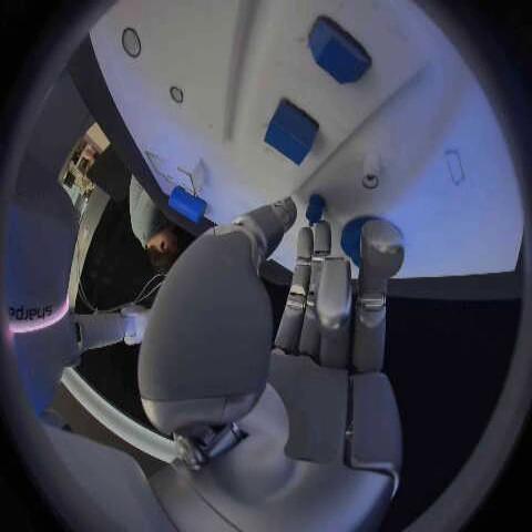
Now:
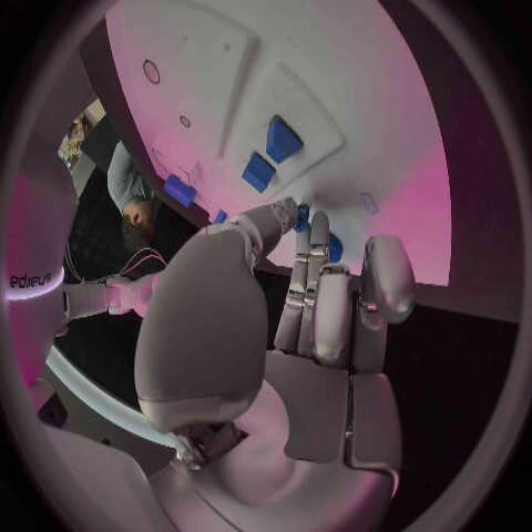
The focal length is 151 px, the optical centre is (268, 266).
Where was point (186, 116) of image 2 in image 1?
[178, 86]
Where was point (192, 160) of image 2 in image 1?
[193, 154]
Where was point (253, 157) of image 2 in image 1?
[281, 108]
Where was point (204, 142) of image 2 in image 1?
[204, 117]
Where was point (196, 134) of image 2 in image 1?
[193, 108]
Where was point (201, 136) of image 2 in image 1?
[199, 109]
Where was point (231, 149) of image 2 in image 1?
[243, 116]
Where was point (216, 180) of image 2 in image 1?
[227, 177]
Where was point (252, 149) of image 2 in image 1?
[279, 94]
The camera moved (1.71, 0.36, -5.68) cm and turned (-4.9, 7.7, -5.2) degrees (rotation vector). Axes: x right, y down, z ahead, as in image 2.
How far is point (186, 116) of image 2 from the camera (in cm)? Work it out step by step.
In image 1: (178, 86)
Lens distortion: too large to triangulate
Depth by eye ≈ 10.0 cm
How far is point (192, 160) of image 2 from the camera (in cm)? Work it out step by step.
In image 1: (193, 154)
Lens distortion: too large to triangulate
Depth by eye ≈ 16.6 cm
